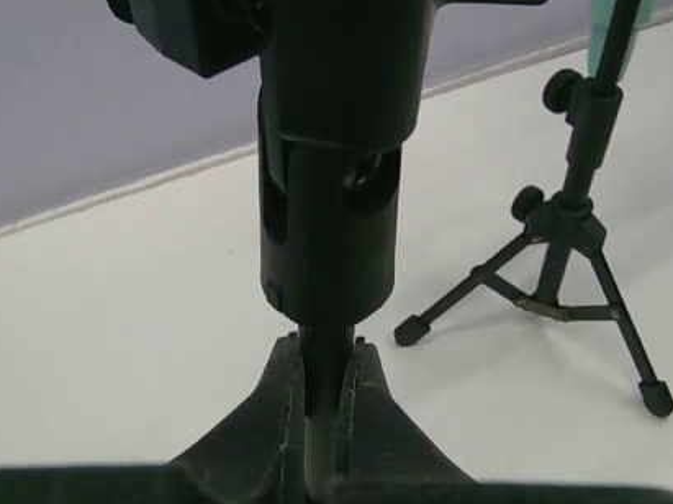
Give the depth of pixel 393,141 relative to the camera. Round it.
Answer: It's 9cm away.
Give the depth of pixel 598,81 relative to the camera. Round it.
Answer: It's 29cm away.
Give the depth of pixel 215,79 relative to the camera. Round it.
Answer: It's 53cm away.
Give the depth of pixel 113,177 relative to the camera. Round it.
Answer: It's 53cm away.
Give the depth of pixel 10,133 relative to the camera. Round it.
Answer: It's 47cm away.
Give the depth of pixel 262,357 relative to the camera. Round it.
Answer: It's 40cm away.
